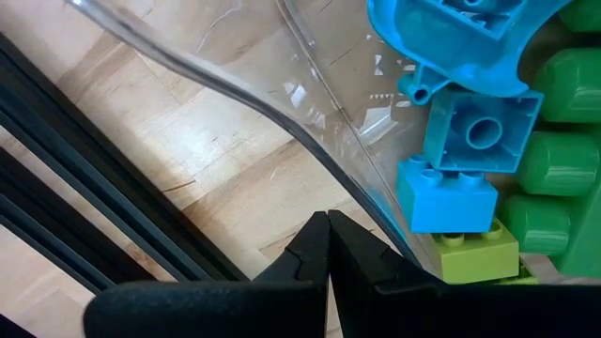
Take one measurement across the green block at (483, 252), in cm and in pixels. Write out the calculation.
Physical size: about 3.1 cm
Endpoints: (441, 264), (517, 244)
Size in pixels = sqrt((517 - 441)^2 + (264 - 244)^2) = 79 px
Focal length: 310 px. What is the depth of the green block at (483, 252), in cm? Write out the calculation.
Depth = focal length * physical size / size in pixels = 310 * 3.1 / 79 = 12.2 cm
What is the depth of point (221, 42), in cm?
12.7
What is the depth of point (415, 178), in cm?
13.0
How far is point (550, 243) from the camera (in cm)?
12.5
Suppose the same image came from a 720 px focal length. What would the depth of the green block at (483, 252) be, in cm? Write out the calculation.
Depth = focal length * physical size / size in pixels = 720 * 3.1 / 79 = 28.3 cm
